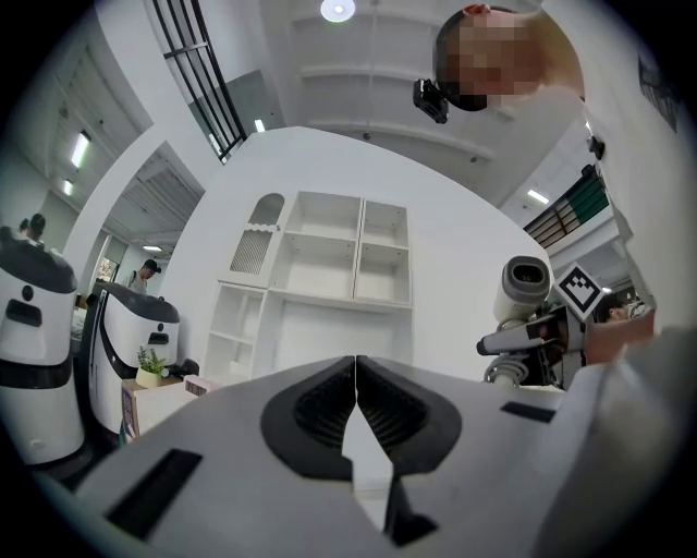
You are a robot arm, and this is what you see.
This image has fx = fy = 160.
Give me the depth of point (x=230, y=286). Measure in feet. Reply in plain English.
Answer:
It's about 2.3 feet away.
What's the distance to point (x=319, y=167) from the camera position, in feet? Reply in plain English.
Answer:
About 4.7 feet from the camera.
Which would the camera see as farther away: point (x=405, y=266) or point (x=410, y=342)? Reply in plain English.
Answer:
Point (x=405, y=266), by depth.
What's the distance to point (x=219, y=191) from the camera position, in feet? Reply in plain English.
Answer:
The camera is 4.5 feet from point (x=219, y=191).
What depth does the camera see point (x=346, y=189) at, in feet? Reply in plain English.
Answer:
About 4.4 feet.
